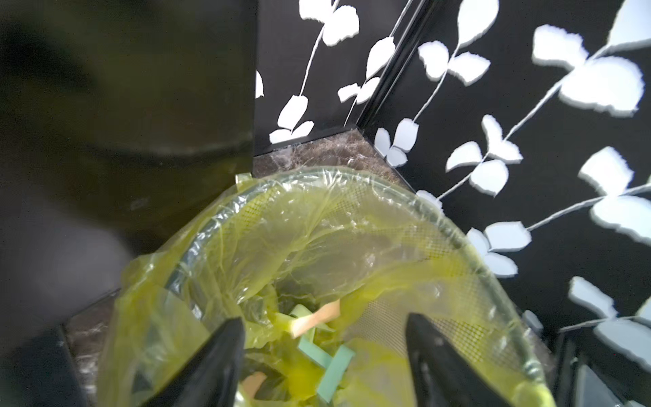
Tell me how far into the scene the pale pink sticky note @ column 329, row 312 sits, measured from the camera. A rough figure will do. 13 inches
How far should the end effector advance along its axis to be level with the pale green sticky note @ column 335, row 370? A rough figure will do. 4 inches
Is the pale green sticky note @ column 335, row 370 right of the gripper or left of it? right
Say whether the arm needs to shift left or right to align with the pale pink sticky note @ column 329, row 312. right
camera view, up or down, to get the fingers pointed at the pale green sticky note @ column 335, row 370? down
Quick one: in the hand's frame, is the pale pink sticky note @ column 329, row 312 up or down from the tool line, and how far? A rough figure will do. 8 inches down
